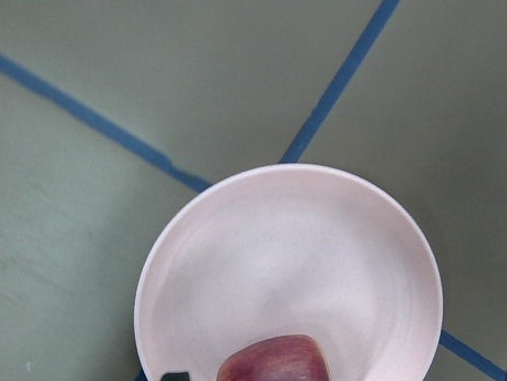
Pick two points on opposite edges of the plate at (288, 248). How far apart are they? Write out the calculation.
True size ≈ 19.4 cm
Edges: (135, 304), (441, 311)
Apparent size = √((441 - 135)² + (311 - 304)²) = 306 px
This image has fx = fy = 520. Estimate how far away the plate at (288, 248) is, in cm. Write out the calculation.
Depth = focal length · true size / apparent size = 520 · 19.4 / 306 = 33.0 cm
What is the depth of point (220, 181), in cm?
33.6
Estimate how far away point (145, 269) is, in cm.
30.3
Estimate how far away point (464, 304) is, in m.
0.38
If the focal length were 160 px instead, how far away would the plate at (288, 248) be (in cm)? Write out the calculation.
Depth = focal length · true size / apparent size = 160 · 19.4 / 306 = 10.1 cm
